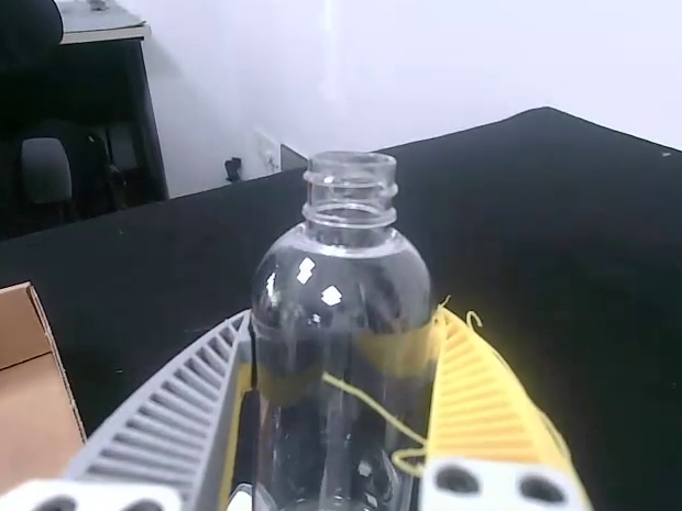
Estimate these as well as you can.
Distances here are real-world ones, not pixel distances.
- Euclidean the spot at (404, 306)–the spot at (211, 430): 4.5 centimetres.
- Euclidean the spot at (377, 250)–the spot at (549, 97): 79.9 centimetres.
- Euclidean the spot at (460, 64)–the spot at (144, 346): 77.0 centimetres.
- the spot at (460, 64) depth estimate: 90.2 centimetres.
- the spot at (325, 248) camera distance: 10.6 centimetres.
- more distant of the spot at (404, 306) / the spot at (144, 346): The spot at (144, 346).
